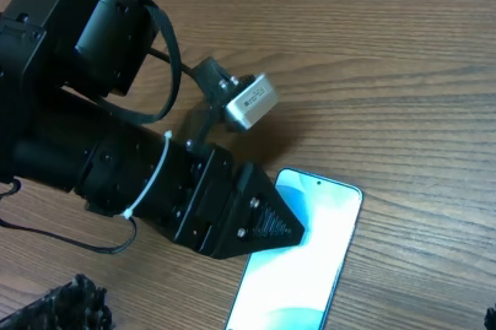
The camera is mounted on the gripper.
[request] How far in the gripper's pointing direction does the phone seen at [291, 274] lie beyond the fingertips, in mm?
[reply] 182
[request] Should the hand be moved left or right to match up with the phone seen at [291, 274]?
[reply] left
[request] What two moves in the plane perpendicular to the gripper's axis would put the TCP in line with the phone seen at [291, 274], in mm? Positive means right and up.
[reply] (-13, -149)
